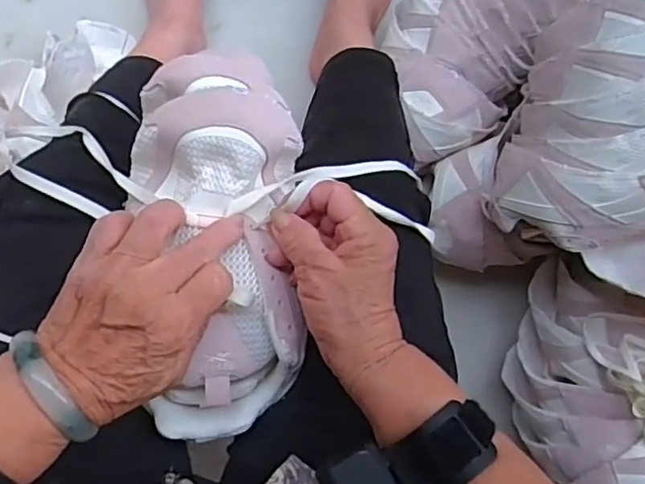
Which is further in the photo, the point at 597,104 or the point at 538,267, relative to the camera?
the point at 538,267

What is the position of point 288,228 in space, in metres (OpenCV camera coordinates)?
(-0.021, -0.008, 0.354)

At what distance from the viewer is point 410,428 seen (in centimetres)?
30.9

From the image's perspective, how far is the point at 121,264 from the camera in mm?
312

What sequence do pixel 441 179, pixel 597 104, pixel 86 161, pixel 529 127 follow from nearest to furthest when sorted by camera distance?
pixel 86 161 < pixel 597 104 < pixel 529 127 < pixel 441 179

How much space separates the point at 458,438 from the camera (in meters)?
0.300

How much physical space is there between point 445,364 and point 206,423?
0.172 metres

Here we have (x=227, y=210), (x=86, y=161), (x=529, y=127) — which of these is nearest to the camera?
(x=227, y=210)

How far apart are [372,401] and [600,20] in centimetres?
42.0

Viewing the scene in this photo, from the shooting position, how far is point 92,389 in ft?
0.982

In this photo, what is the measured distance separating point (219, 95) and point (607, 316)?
492mm

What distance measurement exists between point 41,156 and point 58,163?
0.054ft

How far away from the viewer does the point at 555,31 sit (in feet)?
1.883

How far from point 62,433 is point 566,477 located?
1.824 ft

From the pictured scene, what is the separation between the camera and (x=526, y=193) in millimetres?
562

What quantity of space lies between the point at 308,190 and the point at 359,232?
0.043m

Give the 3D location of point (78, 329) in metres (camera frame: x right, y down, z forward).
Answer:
(-0.125, 0.045, 0.304)

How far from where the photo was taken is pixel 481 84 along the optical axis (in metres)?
0.666

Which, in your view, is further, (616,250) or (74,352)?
(616,250)

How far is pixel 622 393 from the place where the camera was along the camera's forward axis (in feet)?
2.006

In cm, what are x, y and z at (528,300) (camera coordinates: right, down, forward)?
(24.8, 7.0, 70.6)

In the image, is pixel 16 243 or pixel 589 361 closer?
pixel 16 243

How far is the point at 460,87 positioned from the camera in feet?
2.108
